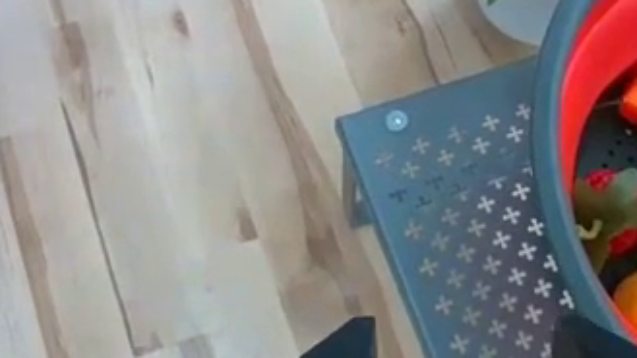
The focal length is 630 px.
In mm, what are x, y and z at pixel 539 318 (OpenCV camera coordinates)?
(86, 54, 234)

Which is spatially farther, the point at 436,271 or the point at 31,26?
the point at 31,26

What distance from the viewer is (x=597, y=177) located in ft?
0.72

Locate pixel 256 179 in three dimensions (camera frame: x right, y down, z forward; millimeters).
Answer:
(-37, 1, 403)

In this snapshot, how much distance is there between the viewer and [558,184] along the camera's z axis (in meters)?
0.17

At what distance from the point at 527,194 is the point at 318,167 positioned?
6.89 inches

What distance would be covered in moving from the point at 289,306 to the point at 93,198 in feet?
0.44

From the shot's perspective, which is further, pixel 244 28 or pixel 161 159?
pixel 244 28

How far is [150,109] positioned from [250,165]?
0.07 m

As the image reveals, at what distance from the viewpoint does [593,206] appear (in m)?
0.22

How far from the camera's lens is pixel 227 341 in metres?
0.37

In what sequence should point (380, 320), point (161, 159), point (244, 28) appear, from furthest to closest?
point (244, 28) → point (161, 159) → point (380, 320)

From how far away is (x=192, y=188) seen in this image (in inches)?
15.85

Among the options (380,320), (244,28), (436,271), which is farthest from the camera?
(244,28)

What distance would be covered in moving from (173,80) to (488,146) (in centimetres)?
23.8

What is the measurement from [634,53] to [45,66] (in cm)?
35.2

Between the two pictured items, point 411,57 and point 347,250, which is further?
point 411,57

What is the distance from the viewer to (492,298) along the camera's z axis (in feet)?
0.78

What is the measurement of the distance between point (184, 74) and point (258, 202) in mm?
98

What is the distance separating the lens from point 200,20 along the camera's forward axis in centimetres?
44.1

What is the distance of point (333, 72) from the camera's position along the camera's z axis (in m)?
0.42

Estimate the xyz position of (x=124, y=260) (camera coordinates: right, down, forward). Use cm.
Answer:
(-11.2, 4.9, 39.0)

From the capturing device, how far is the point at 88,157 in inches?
16.21
